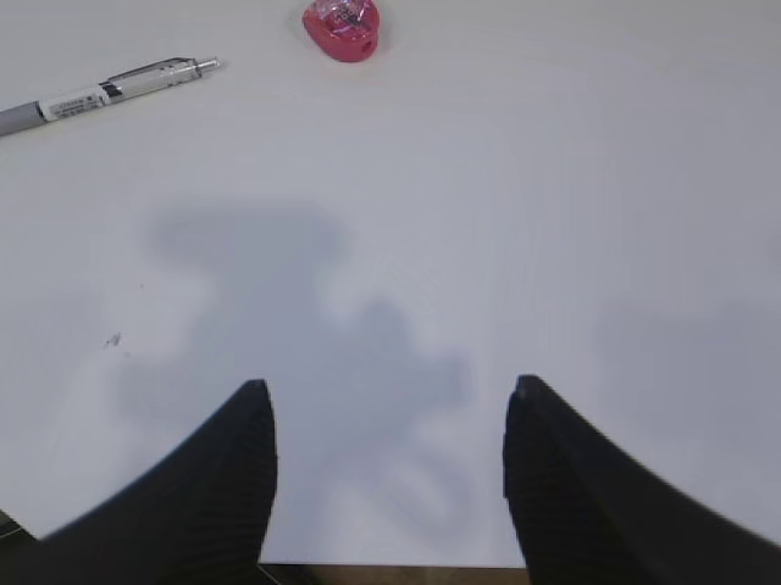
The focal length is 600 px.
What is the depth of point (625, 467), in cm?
8.4
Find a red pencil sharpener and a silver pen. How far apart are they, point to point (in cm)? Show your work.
Red pencil sharpener: pixel (343, 24), depth ≈ 33.4 cm
Silver pen: pixel (172, 72), depth ≈ 32.7 cm
Gap across the image ≈ 9.7 cm
Depth gap = 33.4 − 32.7 = 0.7 cm
Distance = √(gap across the image² + depth gap²) = √(9.7² + 0.7²) = 9.7 cm
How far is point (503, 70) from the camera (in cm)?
35.1
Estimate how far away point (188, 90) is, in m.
0.33
